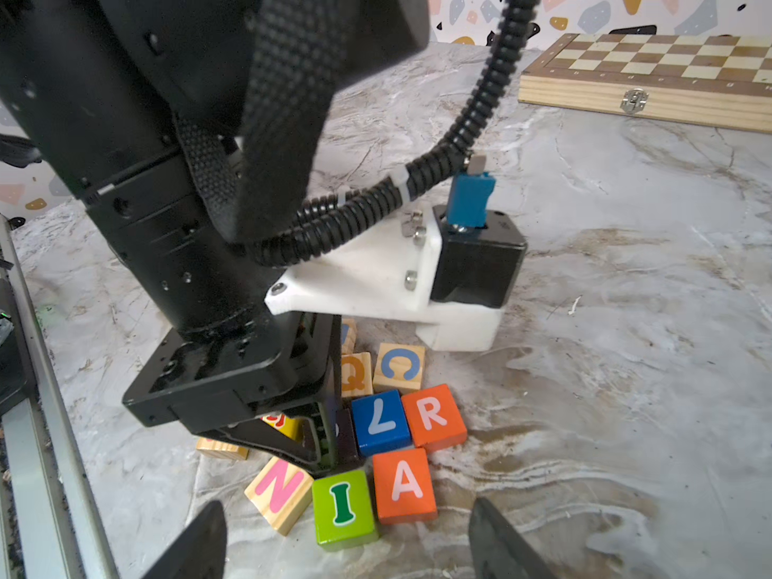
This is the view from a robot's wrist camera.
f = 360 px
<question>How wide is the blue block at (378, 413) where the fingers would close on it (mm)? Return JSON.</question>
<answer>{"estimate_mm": 29}</answer>
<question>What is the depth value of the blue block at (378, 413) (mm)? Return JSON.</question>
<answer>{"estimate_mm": 209}</answer>
